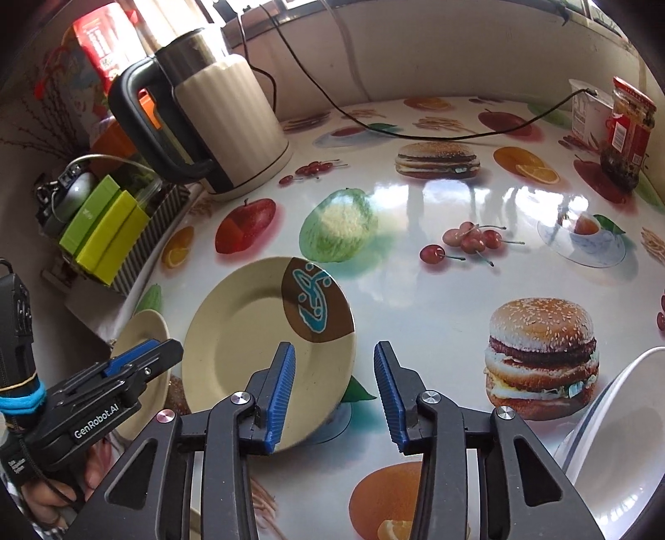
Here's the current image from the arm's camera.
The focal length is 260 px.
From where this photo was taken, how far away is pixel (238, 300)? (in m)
~0.202m
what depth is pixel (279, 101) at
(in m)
~0.397m
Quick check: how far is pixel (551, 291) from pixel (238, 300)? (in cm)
~24.4cm
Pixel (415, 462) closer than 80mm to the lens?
Nope
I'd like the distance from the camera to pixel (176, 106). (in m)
~0.193m
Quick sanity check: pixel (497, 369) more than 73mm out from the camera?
Yep
